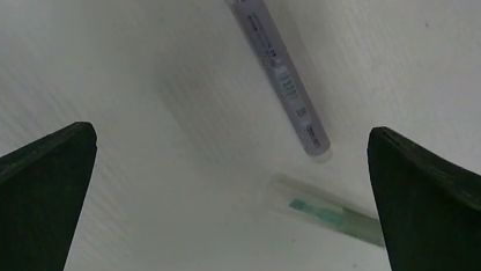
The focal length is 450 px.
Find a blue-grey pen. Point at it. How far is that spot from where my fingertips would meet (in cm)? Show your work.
Where the fingertips would meet: at (228, 132), depth ≈ 14.9 cm
Blue-grey pen: at (248, 7), depth ≈ 17.0 cm
Ahead = object depth - fingertip depth = 17.0 - 14.9 = 2.1 cm
Right of the fingertips ≈ 0.7 cm
Down from the fingertips ≈ -4.4 cm
Total distance = √(ahead² + right² + down²) = √(2.1² + 0.7² + (-4.4)²) = 4.9 cm
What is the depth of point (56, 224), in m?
0.121
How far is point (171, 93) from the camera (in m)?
0.186
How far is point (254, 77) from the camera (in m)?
0.184
